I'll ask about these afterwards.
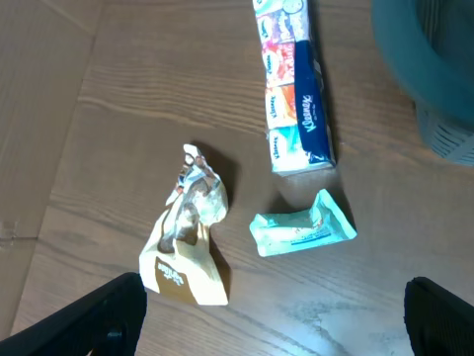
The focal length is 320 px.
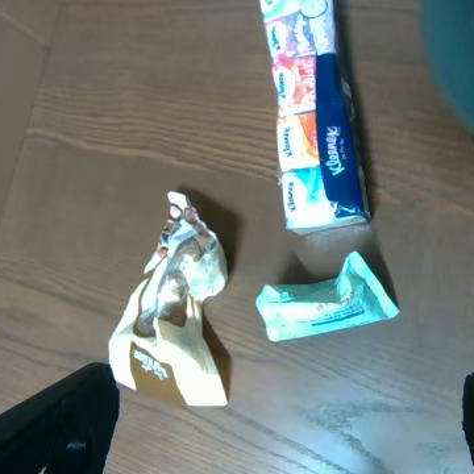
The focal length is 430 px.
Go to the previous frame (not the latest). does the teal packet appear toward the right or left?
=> Right.
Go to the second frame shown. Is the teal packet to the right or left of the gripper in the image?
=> Right.
